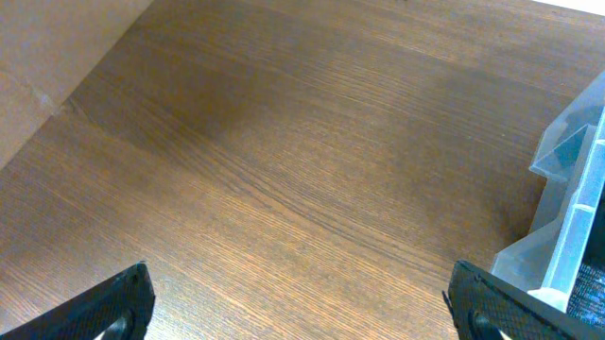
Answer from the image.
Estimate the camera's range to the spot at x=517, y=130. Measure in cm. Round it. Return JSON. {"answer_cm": 36}
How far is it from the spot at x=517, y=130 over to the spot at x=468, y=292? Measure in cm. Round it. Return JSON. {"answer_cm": 35}
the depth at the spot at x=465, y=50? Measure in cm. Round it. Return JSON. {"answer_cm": 41}
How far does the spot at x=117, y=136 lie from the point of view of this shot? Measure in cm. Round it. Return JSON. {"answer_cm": 41}
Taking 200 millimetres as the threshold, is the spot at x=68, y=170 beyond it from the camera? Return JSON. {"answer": true}
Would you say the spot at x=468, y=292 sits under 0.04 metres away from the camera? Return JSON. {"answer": false}
